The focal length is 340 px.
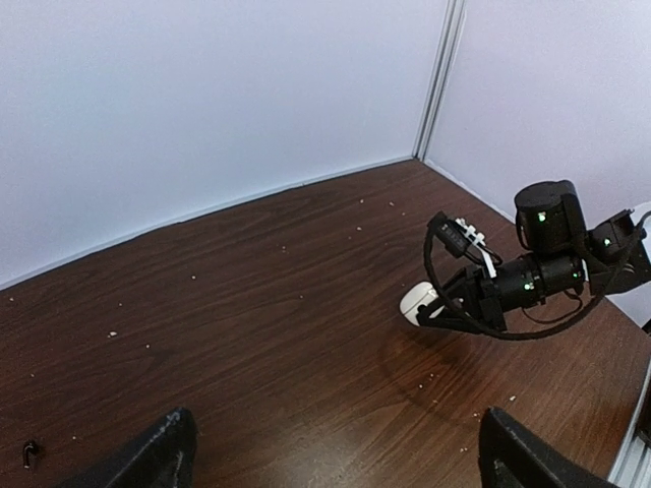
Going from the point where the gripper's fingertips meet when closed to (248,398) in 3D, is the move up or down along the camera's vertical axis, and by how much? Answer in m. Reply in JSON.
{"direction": "down", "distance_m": 0.100}

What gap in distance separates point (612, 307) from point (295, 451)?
24.44 inches

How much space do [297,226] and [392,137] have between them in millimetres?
379

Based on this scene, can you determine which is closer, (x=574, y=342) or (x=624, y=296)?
(x=574, y=342)

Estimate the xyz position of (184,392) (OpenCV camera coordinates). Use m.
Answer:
(-0.162, 0.150, 0.326)

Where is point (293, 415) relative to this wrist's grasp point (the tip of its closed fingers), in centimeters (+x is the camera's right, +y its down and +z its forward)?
(-4.4, 11.5, 23.6)

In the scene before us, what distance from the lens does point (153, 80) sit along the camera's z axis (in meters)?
0.399

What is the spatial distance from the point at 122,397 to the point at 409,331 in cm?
35.7

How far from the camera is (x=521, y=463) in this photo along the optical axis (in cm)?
6.6

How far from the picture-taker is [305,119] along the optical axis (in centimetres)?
60.8

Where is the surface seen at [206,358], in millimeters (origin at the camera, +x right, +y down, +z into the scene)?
(-146, 120, 363)

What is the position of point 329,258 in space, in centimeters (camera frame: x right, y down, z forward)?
(-0.8, 0.7, 51.3)

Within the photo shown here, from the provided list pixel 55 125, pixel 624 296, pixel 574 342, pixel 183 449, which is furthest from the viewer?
pixel 624 296

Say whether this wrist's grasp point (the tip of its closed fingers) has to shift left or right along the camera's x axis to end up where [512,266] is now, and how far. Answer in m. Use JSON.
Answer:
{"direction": "right", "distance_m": 0.200}

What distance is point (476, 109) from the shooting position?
27.90 inches

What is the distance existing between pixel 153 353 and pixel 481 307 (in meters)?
0.378

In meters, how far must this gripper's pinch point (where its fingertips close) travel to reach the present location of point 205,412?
0.282

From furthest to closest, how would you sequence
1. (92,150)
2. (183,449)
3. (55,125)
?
(92,150) → (55,125) → (183,449)

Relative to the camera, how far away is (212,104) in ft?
1.573

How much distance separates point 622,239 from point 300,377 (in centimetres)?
38.3

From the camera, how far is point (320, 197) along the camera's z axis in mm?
637

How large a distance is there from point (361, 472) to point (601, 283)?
311mm

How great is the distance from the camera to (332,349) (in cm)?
39.7

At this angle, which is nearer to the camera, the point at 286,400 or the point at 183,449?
the point at 183,449

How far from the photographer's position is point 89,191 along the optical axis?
1.394 ft

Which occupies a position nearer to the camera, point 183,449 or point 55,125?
point 183,449

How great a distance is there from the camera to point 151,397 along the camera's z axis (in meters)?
0.314
